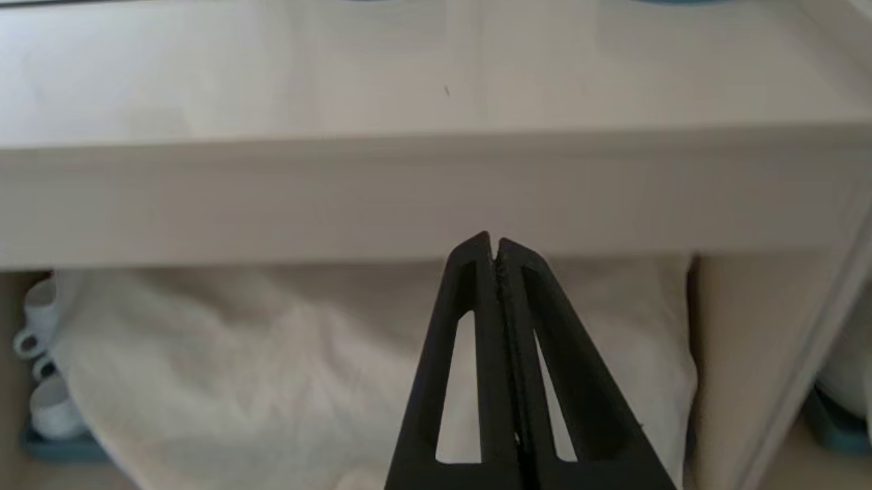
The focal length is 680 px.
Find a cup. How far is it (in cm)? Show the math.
Position in the image: (56, 416)
Opposite edges: (39, 384), (65, 438)
Span in pixels = √((65 − 39)² + (438 − 384)²) = 60 px
Actual span ≈ 7.1 cm
Depth = focal length × actual span / span in pixels = 680 × 7.1 / 60 = 80.5 cm
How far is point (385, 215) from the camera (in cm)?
44.2
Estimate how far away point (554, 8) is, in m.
0.530
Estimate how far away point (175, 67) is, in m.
0.485
